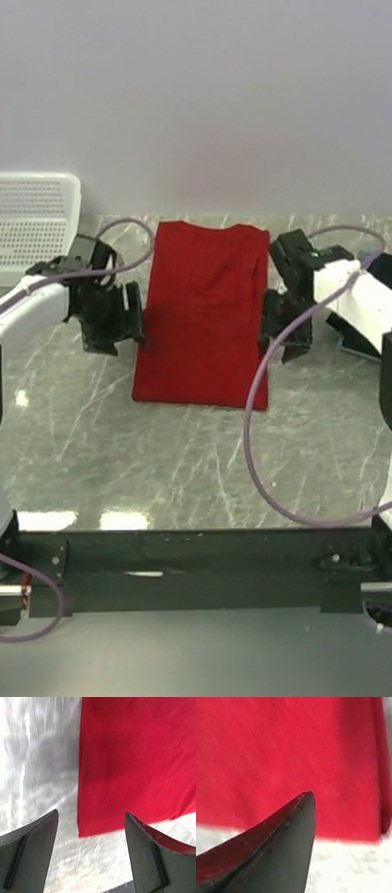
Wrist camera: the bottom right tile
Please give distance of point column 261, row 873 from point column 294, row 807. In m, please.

About 0.05 metres.

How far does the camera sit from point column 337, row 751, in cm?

About 19 centimetres.

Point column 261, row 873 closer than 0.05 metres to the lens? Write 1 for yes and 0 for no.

0

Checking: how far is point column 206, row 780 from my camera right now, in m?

About 0.24 metres.

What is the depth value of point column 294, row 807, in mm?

About 130 millimetres.

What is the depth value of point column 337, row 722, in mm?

About 175 millimetres.

